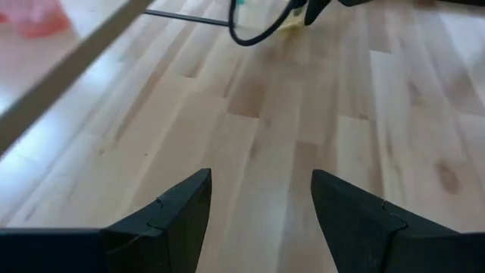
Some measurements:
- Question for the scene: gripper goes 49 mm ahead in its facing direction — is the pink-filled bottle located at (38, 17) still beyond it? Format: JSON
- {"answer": false}
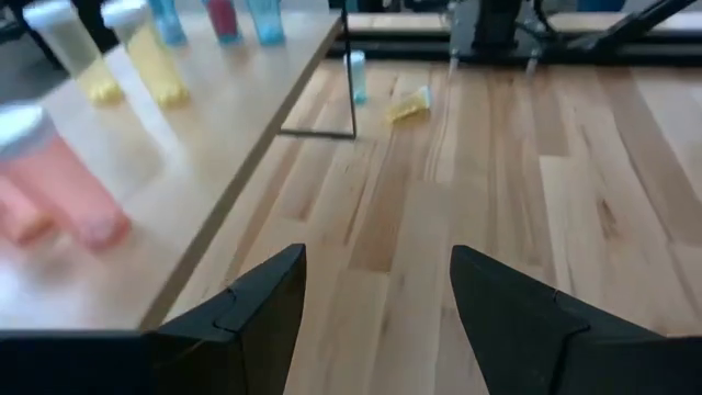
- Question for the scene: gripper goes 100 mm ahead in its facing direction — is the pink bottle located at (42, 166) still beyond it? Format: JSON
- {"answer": false}
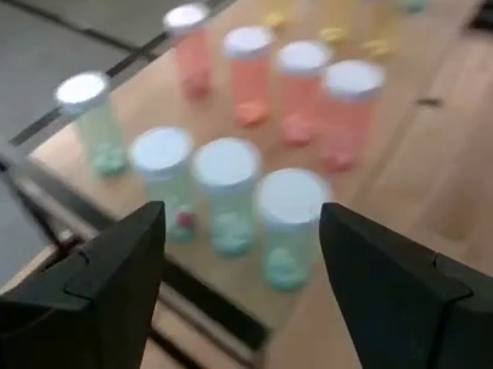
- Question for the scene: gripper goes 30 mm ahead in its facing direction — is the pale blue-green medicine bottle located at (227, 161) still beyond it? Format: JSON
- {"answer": true}
